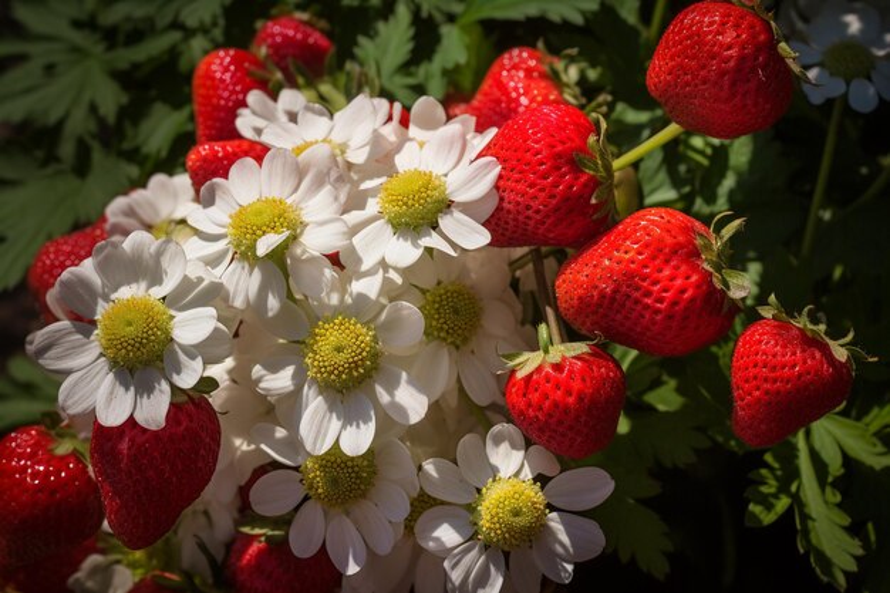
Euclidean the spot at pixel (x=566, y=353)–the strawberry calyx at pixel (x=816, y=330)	0.050 m
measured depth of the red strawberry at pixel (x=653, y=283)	0.288 m
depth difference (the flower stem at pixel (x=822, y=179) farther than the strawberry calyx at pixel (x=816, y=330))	0.054 m
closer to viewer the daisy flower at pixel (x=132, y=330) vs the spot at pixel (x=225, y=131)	the daisy flower at pixel (x=132, y=330)
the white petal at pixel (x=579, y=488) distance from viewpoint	0.299 m
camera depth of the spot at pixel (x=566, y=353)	0.289 m
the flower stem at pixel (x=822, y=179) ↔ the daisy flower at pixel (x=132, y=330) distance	0.165 m
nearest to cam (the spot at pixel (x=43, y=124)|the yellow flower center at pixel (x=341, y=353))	the yellow flower center at pixel (x=341, y=353)
